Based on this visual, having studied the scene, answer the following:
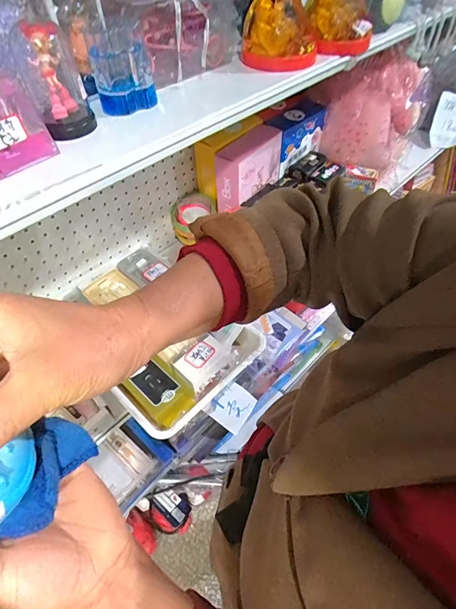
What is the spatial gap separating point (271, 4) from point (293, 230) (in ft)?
1.181

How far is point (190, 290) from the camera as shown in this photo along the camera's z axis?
24.6 cm

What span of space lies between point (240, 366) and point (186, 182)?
44.5 cm

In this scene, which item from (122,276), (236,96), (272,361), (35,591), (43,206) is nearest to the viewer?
(35,591)

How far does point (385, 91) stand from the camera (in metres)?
0.823

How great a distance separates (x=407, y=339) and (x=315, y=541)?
5.45 inches

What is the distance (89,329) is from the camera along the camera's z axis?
194 mm

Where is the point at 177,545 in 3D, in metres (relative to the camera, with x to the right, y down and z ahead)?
(-0.170, 0.812, 1.193)

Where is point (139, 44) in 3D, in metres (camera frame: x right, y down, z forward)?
(-0.097, -0.284, 0.402)

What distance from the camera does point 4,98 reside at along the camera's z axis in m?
0.336

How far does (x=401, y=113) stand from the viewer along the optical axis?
936 mm

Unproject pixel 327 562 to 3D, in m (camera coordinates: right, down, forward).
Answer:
(0.056, 0.147, 0.202)

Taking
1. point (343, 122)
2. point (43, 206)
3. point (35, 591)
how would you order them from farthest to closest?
point (343, 122), point (43, 206), point (35, 591)

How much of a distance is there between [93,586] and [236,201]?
684 mm

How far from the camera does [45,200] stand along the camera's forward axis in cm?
31.5

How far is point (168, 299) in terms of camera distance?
0.235 m

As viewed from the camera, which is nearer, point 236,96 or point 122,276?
point 236,96

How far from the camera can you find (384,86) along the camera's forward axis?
81.3 centimetres

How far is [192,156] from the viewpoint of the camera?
78.7 cm

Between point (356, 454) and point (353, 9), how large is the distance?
57.2 cm

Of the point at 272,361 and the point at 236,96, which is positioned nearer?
the point at 236,96

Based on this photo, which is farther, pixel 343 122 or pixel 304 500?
pixel 343 122

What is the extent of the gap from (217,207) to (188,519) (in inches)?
33.93
